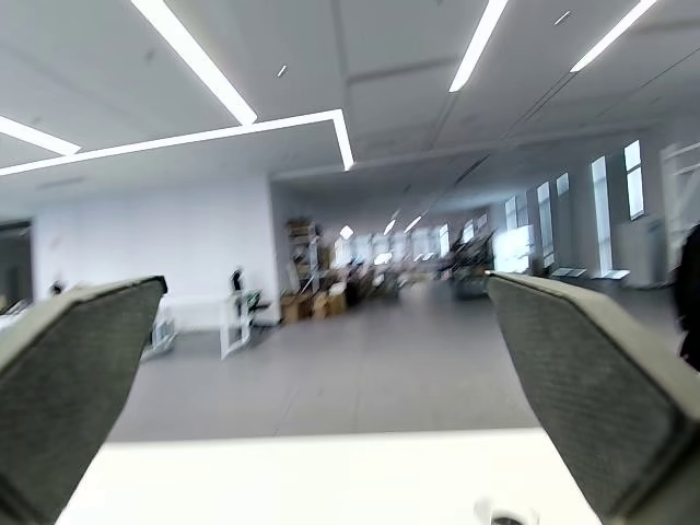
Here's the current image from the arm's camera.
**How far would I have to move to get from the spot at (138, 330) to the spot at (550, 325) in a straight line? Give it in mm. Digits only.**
95

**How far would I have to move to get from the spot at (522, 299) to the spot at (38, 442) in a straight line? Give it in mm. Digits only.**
95

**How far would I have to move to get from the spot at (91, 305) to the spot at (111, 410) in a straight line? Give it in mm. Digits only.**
27

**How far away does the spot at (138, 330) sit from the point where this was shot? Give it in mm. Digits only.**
82

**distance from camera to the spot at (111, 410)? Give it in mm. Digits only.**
74

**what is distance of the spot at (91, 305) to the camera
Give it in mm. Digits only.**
63

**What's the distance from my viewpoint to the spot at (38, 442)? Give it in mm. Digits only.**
50

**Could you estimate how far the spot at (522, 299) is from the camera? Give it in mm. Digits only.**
77

